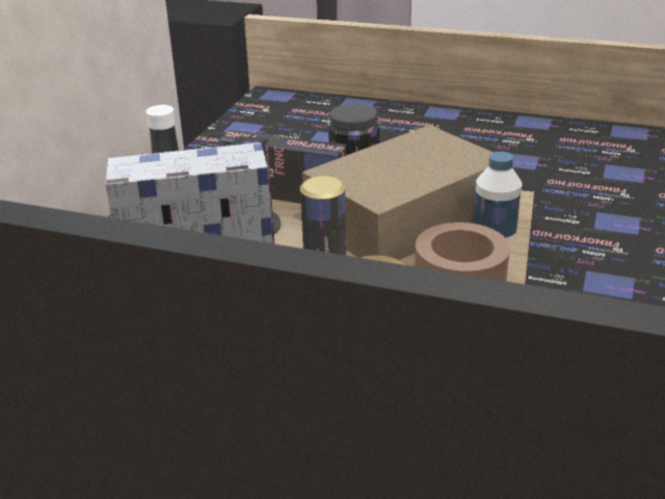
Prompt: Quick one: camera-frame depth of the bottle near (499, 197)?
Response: About 43 inches

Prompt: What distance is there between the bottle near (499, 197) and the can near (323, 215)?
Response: About 10 inches

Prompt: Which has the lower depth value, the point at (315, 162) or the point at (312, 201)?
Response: The point at (312, 201)

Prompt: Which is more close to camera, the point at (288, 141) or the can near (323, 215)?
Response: The can near (323, 215)

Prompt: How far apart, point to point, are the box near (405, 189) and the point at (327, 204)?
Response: About 6 inches

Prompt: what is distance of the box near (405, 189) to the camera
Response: About 44 inches

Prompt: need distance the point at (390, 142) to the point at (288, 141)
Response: About 6 inches

